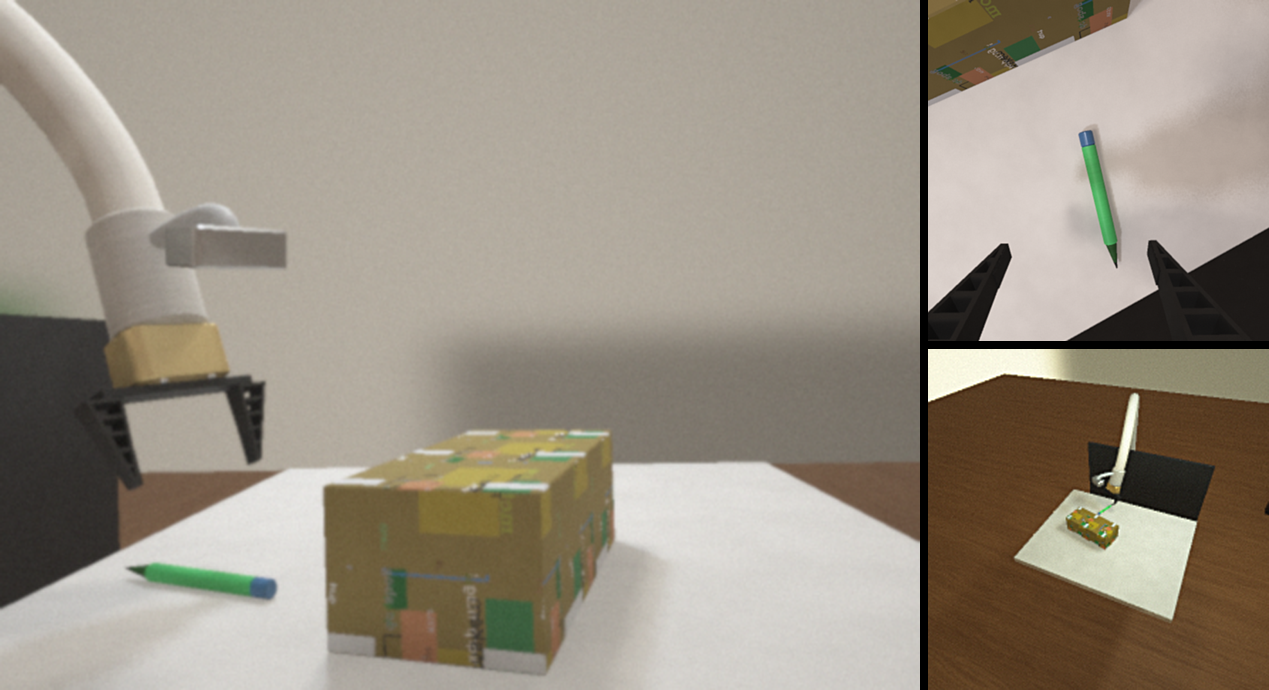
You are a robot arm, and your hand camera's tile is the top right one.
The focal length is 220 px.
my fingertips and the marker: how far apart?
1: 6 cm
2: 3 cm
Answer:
1
